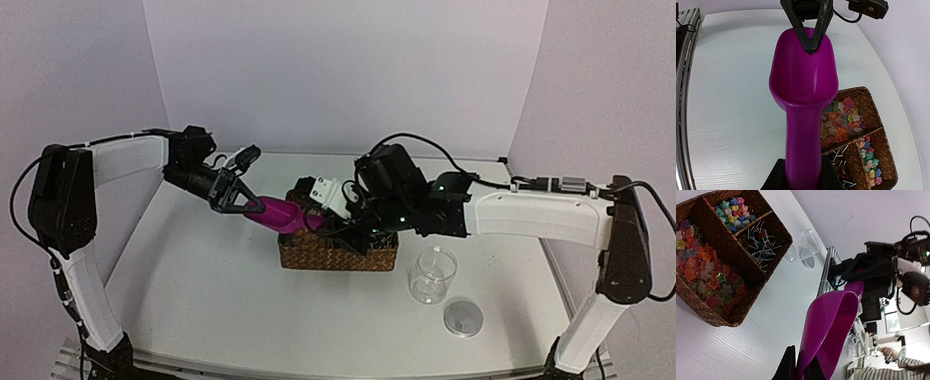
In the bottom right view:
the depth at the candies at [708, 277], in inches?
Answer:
Around 7.7 inches
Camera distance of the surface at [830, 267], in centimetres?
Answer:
Around 68.9 centimetres
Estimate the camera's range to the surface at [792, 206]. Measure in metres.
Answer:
Around 0.566 metres
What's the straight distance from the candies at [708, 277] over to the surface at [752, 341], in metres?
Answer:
Around 0.157 metres
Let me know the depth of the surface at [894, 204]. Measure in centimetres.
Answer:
Around 50.7 centimetres
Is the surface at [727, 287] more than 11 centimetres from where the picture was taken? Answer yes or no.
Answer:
Yes
